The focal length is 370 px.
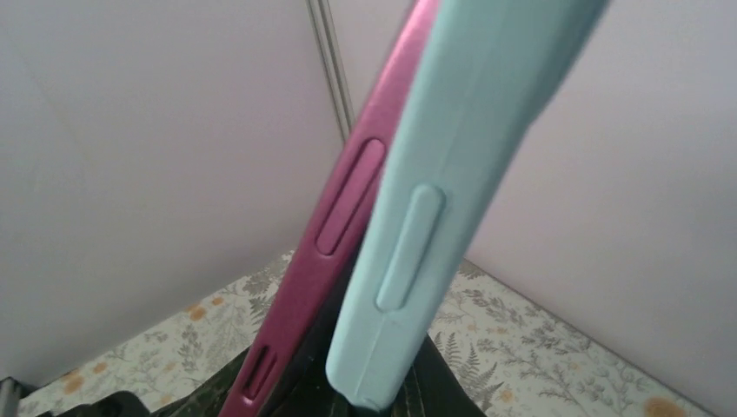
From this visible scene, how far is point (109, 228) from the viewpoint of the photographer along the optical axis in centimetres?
62.3

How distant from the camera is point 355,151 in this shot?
0.046 metres

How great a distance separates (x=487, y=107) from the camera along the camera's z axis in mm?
37

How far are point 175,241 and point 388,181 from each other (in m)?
0.748

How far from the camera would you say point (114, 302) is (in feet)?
2.206

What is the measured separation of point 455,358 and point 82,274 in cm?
62.4

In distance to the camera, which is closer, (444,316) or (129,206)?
(444,316)

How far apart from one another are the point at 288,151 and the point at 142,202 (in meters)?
0.274

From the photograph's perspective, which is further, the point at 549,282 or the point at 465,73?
the point at 549,282

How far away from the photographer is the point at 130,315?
0.697 metres

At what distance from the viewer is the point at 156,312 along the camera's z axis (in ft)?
2.368

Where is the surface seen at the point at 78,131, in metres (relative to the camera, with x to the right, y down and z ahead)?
(-0.436, -0.120, 0.553)

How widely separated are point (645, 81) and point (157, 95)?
64.1 cm

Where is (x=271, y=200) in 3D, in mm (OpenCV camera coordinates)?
(-204, -24, 772)

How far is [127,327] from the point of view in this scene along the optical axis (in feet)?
2.304

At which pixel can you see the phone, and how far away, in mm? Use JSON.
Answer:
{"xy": [339, 218], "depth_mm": 49}

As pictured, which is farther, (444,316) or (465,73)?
(444,316)

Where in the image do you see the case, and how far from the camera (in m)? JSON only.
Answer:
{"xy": [435, 200], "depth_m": 0.042}

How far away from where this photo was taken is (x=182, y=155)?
0.645m
